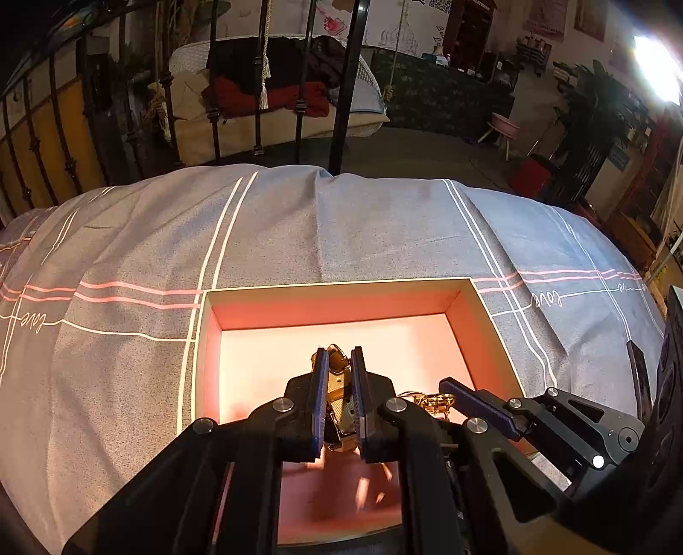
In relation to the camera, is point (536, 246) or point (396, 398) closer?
point (396, 398)

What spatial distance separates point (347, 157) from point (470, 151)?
138.0cm

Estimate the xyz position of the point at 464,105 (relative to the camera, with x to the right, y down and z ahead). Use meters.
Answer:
(1.216, -1.797, 1.908)

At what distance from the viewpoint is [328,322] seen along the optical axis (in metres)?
0.20

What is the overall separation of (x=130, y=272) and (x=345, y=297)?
19.5 cm

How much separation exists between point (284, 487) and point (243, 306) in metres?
0.12

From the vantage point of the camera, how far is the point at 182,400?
143 mm

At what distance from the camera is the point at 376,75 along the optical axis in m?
1.56

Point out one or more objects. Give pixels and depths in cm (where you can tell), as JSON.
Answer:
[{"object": "watch strap", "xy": [342, 410], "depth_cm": 11.3}, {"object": "grey-blue striped bedspread", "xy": [299, 231], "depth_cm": 25.4}, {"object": "bangle", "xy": [436, 401]}]

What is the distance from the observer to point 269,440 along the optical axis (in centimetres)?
6.3

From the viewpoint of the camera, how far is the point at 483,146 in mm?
2201

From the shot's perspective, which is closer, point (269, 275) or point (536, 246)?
point (269, 275)

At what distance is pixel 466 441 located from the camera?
6.0 centimetres

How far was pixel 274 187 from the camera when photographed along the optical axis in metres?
0.29

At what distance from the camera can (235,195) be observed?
265 mm

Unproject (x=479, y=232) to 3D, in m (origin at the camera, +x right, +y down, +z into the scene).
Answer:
(0.184, -0.074, 0.309)

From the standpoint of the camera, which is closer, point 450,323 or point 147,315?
point 147,315

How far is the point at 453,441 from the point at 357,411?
3.4cm
